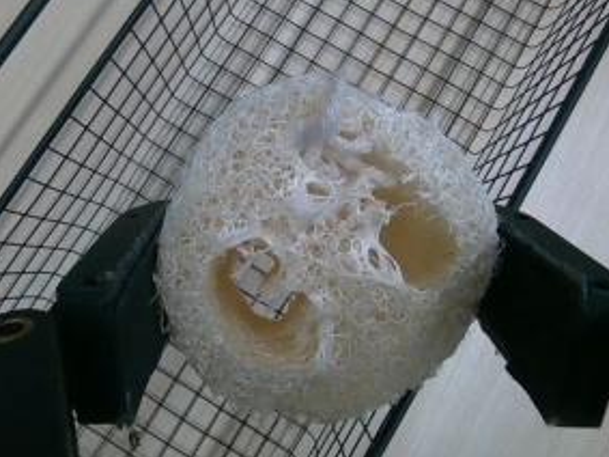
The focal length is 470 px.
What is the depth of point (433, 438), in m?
0.218
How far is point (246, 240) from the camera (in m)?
0.068
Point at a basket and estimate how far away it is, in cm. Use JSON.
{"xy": [465, 29], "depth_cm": 24.5}
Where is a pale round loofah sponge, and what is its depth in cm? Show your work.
Position in the image: (328, 240)
Opposite edges: (247, 405), (395, 110)
Size in pixels = √((395 - 247)² + (405 - 110)²) = 330 px
Real size ≈ 5.2 cm
Distance = focal length × real size / size in pixels = 470 × 5.2 / 330 = 7.4 cm
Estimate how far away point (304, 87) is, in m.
0.073
